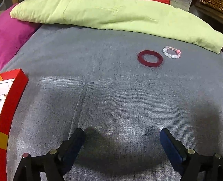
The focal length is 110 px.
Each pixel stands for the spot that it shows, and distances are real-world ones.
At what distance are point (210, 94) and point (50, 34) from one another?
1.563 feet

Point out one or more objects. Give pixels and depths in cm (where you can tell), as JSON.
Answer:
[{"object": "dark red bangle", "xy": [150, 58]}, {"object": "magenta pillow", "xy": [0, 40]}, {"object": "pearl-and-pink bead bracelet", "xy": [171, 52]}, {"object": "red jewelry tray", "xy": [7, 110]}, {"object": "folded green blanket", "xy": [114, 12], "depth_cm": 25.1}, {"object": "bed", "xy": [121, 92], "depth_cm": 14.8}]

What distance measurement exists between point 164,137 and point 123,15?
317mm

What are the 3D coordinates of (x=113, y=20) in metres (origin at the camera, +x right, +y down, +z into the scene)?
(0.001, -0.209, 0.269)

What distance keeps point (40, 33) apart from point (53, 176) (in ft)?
1.431

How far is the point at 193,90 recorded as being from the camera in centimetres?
15.0

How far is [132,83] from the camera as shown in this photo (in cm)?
15.8

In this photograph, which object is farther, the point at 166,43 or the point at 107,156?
the point at 166,43

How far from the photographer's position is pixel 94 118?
0.412 ft

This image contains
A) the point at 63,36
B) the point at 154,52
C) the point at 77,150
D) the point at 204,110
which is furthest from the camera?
the point at 63,36

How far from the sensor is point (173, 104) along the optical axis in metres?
0.134

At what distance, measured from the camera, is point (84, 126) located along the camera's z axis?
0.119 metres

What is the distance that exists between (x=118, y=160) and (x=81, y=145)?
0.042 metres

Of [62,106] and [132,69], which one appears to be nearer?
[62,106]

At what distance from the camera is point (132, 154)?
9.9 centimetres

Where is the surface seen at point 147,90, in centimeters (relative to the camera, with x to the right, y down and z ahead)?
(5.2, -0.1, 15.0)

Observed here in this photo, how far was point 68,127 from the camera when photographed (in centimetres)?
11.8

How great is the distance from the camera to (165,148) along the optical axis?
82 mm
